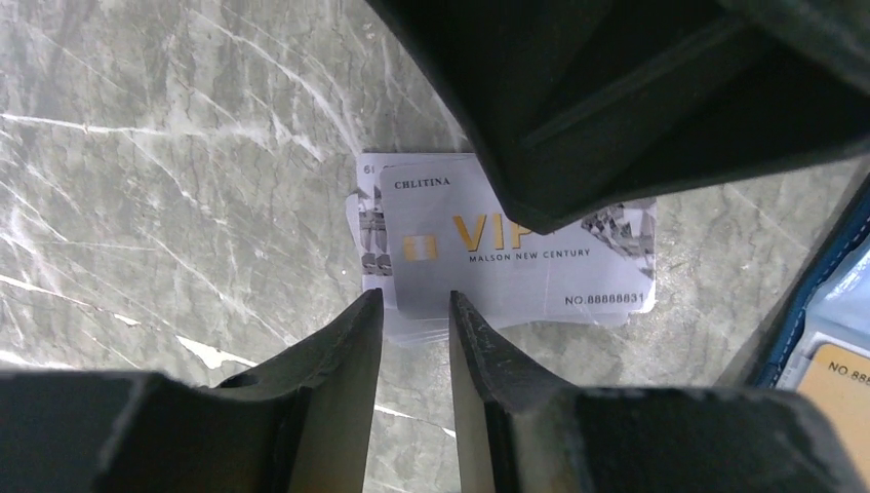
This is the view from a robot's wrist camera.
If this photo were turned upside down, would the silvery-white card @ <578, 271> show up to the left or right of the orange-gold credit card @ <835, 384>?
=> right
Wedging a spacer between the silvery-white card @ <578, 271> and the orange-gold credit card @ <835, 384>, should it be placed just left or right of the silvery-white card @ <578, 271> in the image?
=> right
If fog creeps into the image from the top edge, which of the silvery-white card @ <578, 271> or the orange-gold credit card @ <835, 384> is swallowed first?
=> the silvery-white card
